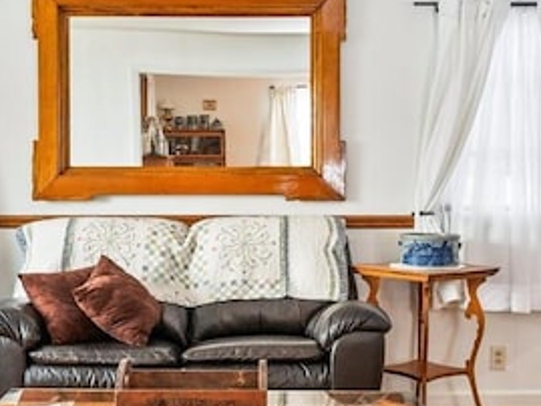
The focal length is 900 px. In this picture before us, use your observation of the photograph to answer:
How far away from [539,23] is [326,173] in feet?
4.35

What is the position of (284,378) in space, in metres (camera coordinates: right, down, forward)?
(0.06, 0.71, 3.64)

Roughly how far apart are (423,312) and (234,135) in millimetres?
1303

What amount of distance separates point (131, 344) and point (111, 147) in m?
1.26

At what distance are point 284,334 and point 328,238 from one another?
58cm

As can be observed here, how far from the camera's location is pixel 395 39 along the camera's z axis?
4.69 metres

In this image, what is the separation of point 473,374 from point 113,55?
2380mm

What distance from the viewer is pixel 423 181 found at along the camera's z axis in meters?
4.59

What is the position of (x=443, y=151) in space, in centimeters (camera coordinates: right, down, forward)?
(87, -26, 456)

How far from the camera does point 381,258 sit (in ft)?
15.3

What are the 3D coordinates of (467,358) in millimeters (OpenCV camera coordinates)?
(1014, 803, 4656)

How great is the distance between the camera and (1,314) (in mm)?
3680

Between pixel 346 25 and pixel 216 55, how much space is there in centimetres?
69

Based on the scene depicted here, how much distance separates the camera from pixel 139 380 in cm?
275

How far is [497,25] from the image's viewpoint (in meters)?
4.62

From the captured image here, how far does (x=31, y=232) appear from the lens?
14.3 ft

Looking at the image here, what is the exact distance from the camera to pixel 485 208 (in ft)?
15.2

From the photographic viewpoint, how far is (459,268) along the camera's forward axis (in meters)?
4.16
